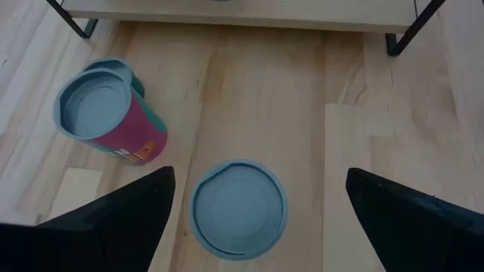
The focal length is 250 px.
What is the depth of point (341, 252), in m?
0.221
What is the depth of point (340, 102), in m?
0.273
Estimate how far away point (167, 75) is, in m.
0.298
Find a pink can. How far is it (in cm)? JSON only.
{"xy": [114, 113], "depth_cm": 19.6}
